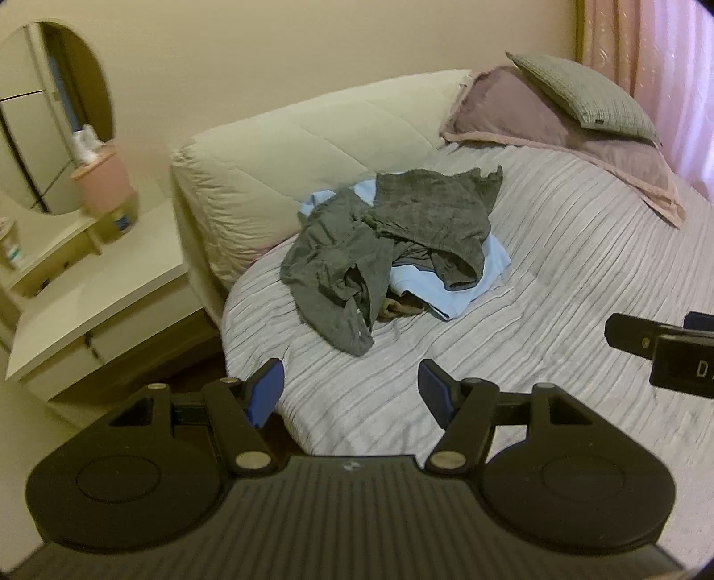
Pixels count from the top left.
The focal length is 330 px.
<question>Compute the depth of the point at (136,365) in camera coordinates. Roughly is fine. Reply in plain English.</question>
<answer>The depth is 95 cm.</answer>
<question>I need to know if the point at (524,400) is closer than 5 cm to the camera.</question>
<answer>No.</answer>
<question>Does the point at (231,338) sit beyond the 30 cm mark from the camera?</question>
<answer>Yes.</answer>
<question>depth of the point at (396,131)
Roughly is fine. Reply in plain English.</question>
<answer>It's about 84 cm away.</answer>
